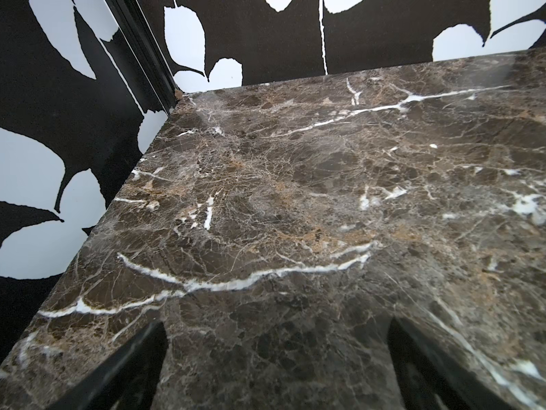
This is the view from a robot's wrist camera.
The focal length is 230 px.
### Is it the surface at (368, 126) or the surface at (288, 281) that's farther from the camera?
surface at (368, 126)

### Is it the surface at (284, 239) or the surface at (431, 294) that's farther from the camera?
surface at (284, 239)

### Is it the surface at (475, 195) or the surface at (533, 388) that's farther from the camera?
surface at (475, 195)

### depth from camera for the surface at (373, 278)
Measure in inches. Just the number.
6.5

### Measure the straight-line distance from the surface at (475, 195) to the surface at (288, 281). Measure in inches. Just the number.
6.6

